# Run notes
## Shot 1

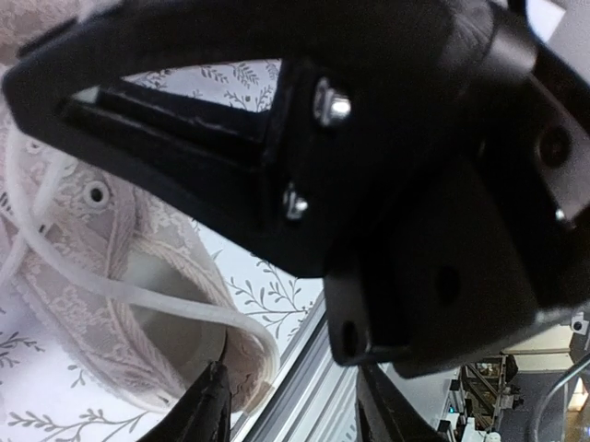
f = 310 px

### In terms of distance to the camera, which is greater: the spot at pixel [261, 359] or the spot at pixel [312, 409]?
spot at pixel [312, 409]

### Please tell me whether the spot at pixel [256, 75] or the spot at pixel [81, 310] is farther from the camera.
spot at pixel [256, 75]

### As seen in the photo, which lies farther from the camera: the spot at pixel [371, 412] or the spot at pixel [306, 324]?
spot at pixel [306, 324]

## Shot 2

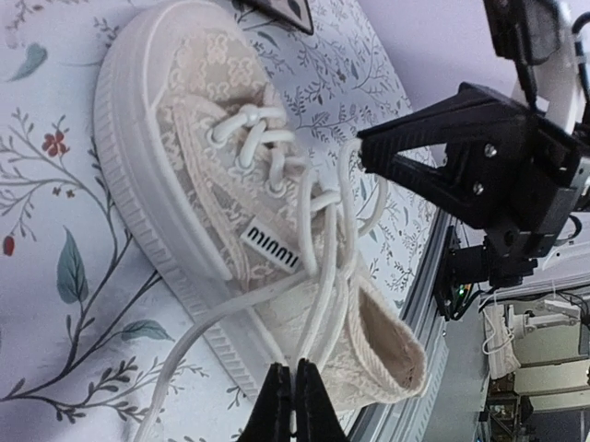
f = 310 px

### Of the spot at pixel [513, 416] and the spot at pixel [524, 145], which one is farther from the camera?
spot at pixel [513, 416]

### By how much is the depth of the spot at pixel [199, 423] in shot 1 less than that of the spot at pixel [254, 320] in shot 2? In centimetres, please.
6.0

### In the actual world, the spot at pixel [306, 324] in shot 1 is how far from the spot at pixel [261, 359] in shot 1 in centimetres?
15.7

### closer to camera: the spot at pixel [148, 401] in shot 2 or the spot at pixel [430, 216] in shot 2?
spot at pixel [148, 401] in shot 2

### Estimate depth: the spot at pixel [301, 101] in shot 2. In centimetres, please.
26.5

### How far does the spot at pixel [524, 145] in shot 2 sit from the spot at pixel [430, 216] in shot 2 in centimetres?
36.9

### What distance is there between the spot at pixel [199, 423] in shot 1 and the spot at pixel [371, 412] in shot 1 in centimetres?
4.7

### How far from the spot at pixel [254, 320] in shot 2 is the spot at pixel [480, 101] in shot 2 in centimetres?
15.1

